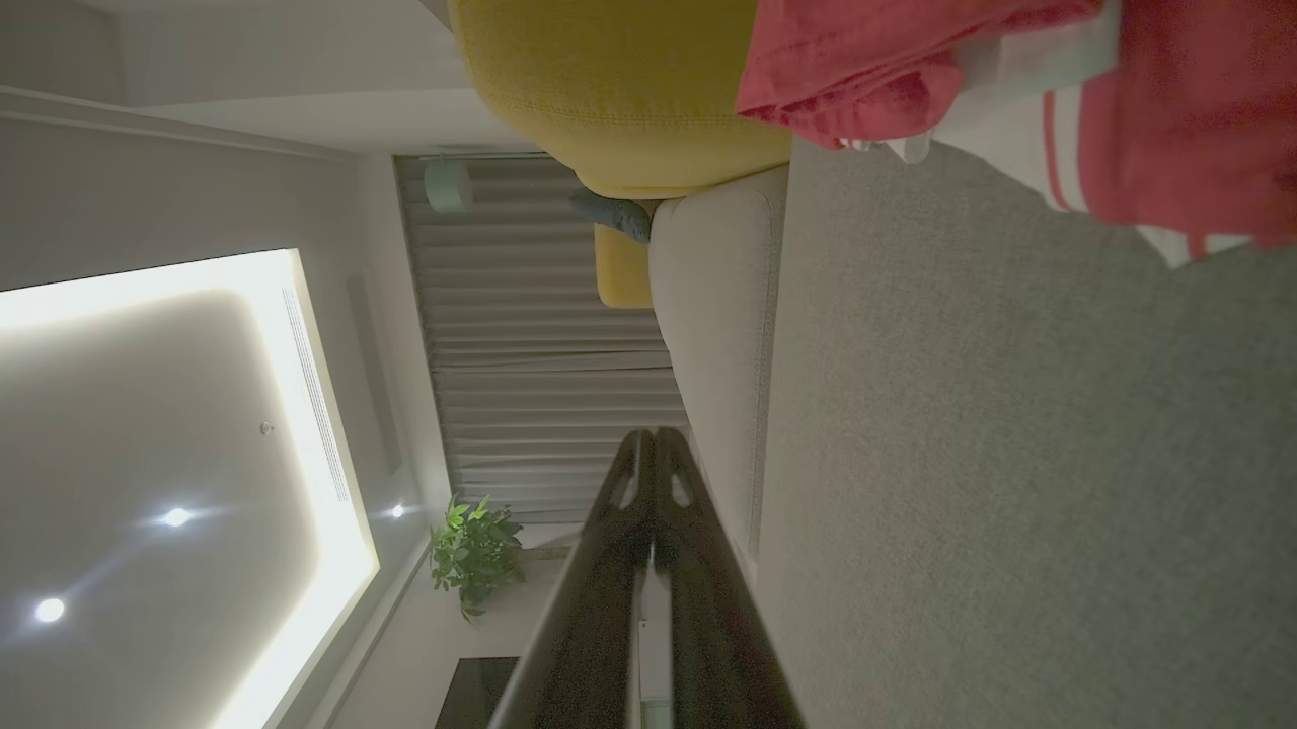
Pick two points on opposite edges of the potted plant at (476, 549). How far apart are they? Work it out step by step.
True span ~ 66.7 cm
Endpoints: (435, 582), (511, 521)
Apparent span = sqrt((511 - 435)**2 + (582 - 521)**2) = 97 px
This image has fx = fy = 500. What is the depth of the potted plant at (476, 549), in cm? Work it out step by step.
Depth = focal length * true span / apparent span = 500 * 66.7 / 97 = 343.8 cm
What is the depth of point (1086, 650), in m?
0.13
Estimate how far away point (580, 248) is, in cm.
363.5
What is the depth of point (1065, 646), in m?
0.14
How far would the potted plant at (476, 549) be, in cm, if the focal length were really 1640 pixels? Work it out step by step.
Depth = focal length * true span / apparent span = 1640 * 66.7 / 97 = 1127.7 cm
